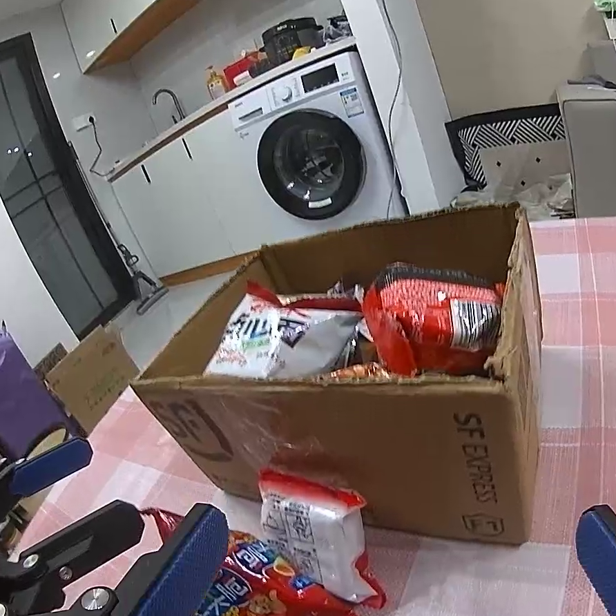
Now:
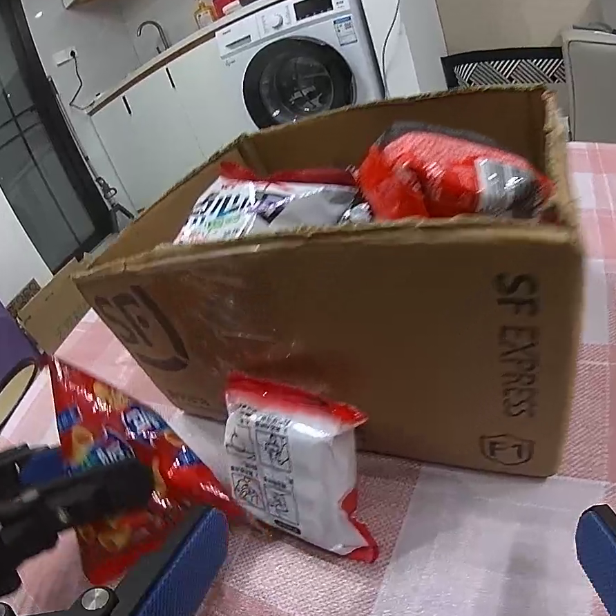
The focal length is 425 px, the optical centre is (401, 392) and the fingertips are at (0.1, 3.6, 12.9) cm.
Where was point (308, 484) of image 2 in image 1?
[327, 552]
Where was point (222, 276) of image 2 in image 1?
[261, 403]
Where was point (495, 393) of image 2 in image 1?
[467, 486]
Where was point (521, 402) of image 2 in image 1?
[486, 492]
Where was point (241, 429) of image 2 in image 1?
[274, 512]
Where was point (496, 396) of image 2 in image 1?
[468, 489]
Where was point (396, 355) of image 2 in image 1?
[391, 461]
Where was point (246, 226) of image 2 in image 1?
[274, 350]
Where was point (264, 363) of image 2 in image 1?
[290, 458]
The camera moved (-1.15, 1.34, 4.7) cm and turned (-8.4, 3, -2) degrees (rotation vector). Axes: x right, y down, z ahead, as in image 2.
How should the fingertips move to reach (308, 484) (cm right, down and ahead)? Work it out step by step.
Same point in image 1: (327, 552)
Lens distortion: small
With the camera's turn undone = (327, 552) rotated by (8.4, -3, 2) degrees = (303, 482)
Shift in x = 303 − 308 = -5 px, too small to triangulate
Estimated depth ≈ 14.0 cm
Right of the camera ≈ -3.2 cm
Down from the camera ≈ 3.1 cm
Offset = (right, down, depth) − fingertips = (-3.2, 3.1, 14.0) − (0.1, 3.6, 12.9) = (-3.3, -0.5, 1.1) cm
Would the fingertips close on that exact spot? maybe
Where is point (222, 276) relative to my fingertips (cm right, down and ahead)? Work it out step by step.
Same point in image 1: (261, 403)
Lens distortion: too large to triangulate
Estimated depth ≈ 12.0 cm
Right of the camera ≈ -5.6 cm
Down from the camera ≈ -3.6 cm
Offset = (right, down, depth) − fingertips = (-5.6, -3.6, 12.0) − (0.1, 3.6, 12.9) = (-5.7, -7.2, -0.9) cm
Would the fingertips close on that exact spot? no
